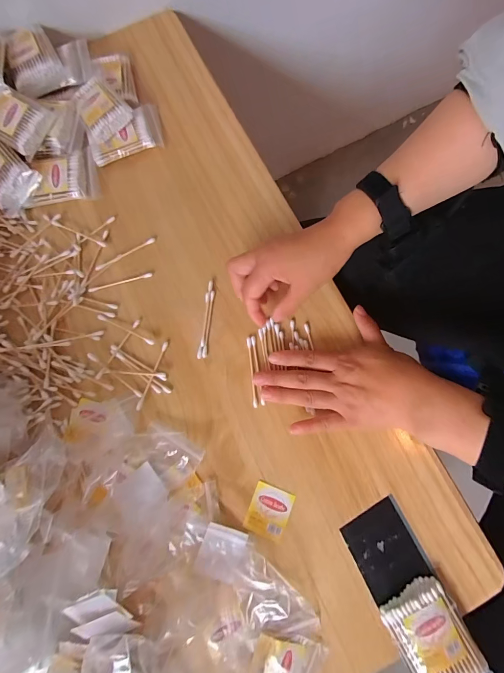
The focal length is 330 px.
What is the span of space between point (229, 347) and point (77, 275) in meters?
0.190

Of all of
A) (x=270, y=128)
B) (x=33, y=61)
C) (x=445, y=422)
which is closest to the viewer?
(x=445, y=422)

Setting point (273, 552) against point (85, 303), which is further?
point (85, 303)

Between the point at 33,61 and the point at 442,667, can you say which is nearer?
the point at 442,667

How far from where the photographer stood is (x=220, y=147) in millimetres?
394

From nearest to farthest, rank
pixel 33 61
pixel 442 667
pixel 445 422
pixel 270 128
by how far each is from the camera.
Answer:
pixel 445 422, pixel 442 667, pixel 33 61, pixel 270 128

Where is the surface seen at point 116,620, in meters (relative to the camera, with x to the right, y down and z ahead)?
(-0.107, 0.230, 0.324)

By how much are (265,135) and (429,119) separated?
0.634 meters

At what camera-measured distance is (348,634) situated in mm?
323

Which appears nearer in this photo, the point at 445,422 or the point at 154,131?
the point at 445,422

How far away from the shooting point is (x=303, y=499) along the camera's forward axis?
13.24 inches

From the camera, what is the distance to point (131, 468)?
0.363m

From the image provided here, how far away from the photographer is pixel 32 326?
39.8cm

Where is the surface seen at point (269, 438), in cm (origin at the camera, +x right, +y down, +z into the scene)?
(2.1, 9.9, 34.5)

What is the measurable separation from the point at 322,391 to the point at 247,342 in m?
0.094

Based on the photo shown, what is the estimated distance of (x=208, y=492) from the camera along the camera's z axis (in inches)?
13.88

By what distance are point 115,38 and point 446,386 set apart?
0.597 metres

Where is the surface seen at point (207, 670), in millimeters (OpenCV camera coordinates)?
(-33, 288, 338)

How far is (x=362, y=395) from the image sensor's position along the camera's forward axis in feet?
0.987

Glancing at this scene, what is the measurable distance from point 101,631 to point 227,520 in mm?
119

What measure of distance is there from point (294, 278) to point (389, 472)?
0.215 m

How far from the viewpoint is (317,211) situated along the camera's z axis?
0.953 m

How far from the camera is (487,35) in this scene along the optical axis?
188 mm
